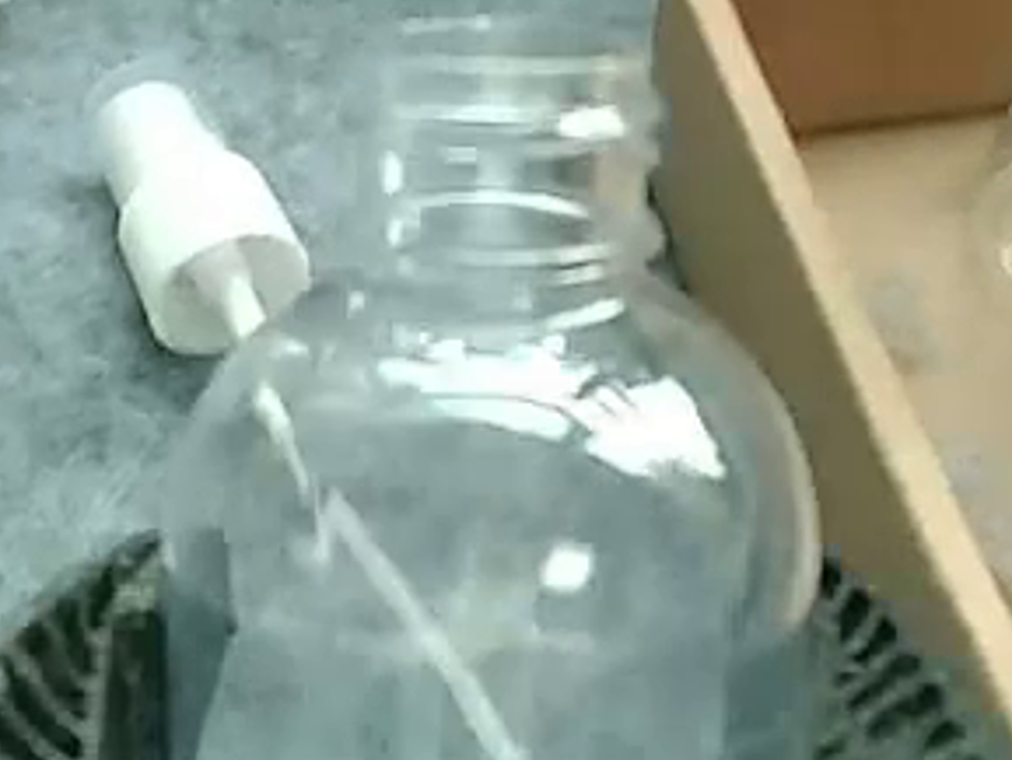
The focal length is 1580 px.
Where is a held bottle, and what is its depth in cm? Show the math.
Pixel: (470, 439)
Edges: (162, 558), (817, 558)
Span in the image = 817 - 162 = 655 px
Actual span ≈ 4.8 cm
Depth = focal length · actual span / span in the image = 1580 · 4.8 / 655 = 11.6 cm
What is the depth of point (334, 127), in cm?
25.1
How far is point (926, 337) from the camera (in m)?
0.228
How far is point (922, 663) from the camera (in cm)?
10.7
